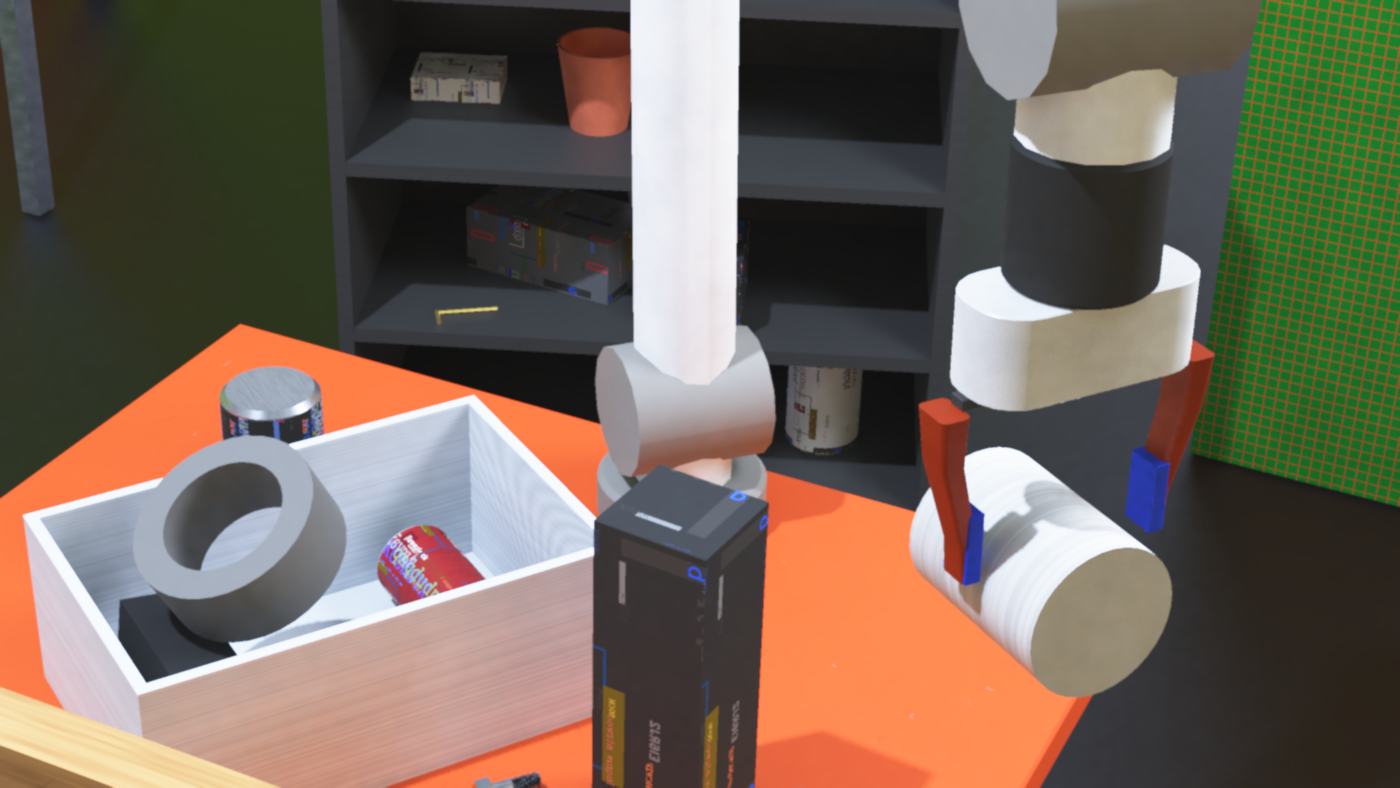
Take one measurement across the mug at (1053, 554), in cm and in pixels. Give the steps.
Physical span ≈ 7.7 cm
Edge pixels: (984, 632), (1094, 509)
Apparent span = √((1094 − 984)² + (632 − 509)²) = 165 px
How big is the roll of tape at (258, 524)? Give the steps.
Physical span ≈ 11.1 cm
Edge pixels: (163, 599), (318, 479)
Apparent span = √((318 − 163)² + (599 − 479)²) = 196 px
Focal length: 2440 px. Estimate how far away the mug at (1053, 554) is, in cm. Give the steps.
Distance = focal length × physical span ÷ apparent span = 2440 × 7.7 ÷ 165 = 113.9 cm
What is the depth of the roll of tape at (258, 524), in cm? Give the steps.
Distance = focal length × physical span ÷ apparent span = 2440 × 11.1 ÷ 196 = 138.2 cm
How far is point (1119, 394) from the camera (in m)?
3.103
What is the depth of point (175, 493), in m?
1.445
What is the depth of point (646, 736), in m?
1.354
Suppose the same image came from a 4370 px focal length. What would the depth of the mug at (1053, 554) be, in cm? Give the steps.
Distance = focal length × physical span ÷ apparent span = 4370 × 7.7 ÷ 165 = 203.9 cm
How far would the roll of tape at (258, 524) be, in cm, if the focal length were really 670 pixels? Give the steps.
Distance = focal length × physical span ÷ apparent span = 670 × 11.1 ÷ 196 = 37.9 cm
